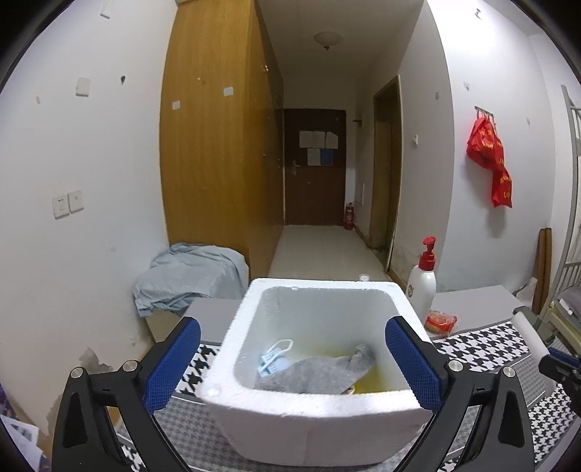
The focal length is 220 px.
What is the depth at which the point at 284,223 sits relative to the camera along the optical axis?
12.803 ft

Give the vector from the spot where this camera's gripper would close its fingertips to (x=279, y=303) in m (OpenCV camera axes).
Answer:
(-0.015, 0.028, 0.137)

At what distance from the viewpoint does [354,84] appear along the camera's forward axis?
2.949 meters

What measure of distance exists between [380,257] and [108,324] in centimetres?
269.9

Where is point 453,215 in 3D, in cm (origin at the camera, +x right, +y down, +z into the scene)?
(102.8, -23.4, 114.0)

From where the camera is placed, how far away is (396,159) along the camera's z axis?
6.503ft

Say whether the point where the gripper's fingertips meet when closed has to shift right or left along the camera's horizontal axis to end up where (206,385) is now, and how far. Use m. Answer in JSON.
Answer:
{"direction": "left", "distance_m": 0.059}

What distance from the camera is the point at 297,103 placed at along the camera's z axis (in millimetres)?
3180

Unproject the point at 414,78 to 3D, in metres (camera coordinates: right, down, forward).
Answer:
(1.012, -1.444, 1.214)

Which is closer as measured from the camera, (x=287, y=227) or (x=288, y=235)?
(x=288, y=235)

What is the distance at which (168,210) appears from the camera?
1.338 metres

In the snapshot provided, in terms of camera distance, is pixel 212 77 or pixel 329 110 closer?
pixel 212 77

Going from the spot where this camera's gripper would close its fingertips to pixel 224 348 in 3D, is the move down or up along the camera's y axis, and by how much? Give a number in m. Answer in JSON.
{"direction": "down", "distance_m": 0.043}

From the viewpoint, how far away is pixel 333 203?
12.448ft

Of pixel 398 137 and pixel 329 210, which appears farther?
pixel 329 210

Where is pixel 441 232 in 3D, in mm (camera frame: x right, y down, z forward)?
(996, -133, 1247)

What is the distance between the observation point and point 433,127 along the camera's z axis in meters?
1.169

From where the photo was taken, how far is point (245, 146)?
1.217 meters

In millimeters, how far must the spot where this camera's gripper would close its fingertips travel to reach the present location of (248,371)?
96

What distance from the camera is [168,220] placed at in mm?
1363

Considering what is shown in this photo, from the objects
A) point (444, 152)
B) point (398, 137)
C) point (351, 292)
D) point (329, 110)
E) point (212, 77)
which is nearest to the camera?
point (351, 292)

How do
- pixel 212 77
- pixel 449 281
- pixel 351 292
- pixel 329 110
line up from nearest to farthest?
pixel 351 292
pixel 212 77
pixel 449 281
pixel 329 110

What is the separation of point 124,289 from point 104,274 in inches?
6.85

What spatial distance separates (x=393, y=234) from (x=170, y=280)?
1.987 metres

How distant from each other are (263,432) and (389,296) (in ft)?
0.622

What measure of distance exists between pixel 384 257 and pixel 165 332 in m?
2.342

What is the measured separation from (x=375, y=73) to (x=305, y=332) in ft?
10.122
